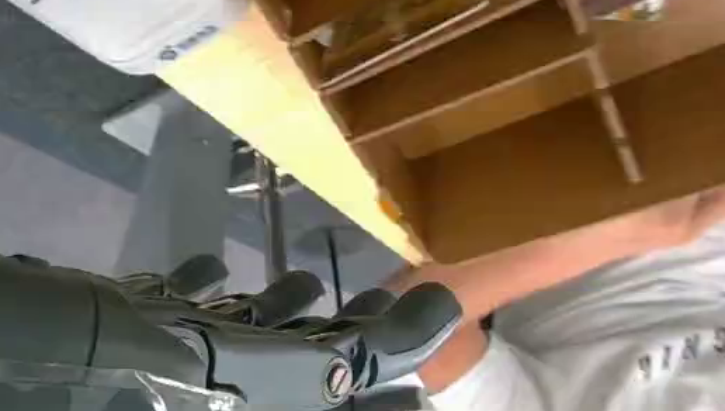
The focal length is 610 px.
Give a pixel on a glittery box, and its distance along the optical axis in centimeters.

I don't see the glittery box anywhere in the frame.

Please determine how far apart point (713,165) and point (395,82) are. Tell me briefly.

Looks like 13.3 centimeters.

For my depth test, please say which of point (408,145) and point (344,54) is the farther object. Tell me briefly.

Point (408,145).

